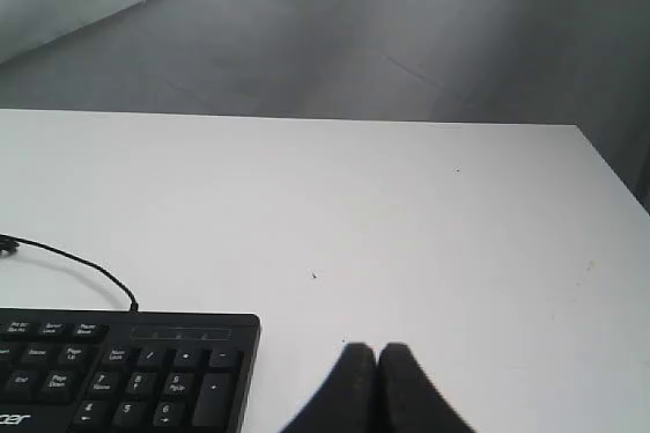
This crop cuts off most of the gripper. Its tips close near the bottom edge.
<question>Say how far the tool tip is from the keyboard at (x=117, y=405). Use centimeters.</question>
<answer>22.3 cm.</answer>
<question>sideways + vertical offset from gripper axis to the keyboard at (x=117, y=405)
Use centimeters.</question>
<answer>Left 12.9 cm, down 10.2 cm.</answer>
